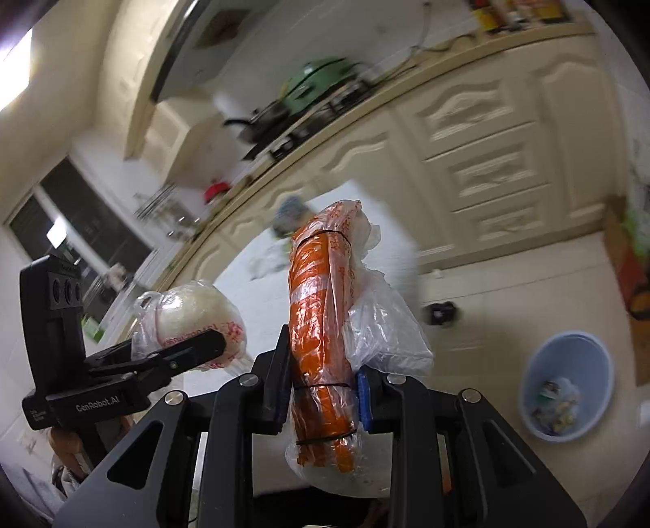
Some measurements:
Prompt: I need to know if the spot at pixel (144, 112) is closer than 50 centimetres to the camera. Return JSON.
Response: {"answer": false}

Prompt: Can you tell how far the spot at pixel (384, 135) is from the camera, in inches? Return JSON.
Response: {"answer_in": 27.2}

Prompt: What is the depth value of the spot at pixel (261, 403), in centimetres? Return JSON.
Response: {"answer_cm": 7.0}

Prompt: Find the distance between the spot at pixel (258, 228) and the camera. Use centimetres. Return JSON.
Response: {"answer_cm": 127.7}

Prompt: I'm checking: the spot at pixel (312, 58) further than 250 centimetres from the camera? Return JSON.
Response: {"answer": false}

